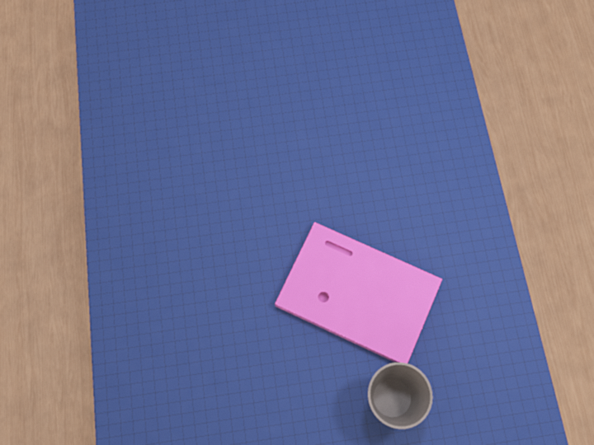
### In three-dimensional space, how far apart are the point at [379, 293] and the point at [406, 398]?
~15.5 cm.

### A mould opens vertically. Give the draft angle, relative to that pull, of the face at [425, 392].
~10°.

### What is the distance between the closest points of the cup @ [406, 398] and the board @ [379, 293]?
~1.6 cm.

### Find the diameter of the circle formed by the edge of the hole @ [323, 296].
~1.7 cm.

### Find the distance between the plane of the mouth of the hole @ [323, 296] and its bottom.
~1.4 cm.

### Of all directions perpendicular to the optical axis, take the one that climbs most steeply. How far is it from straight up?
~73°.

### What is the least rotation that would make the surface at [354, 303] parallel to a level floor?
~0°.

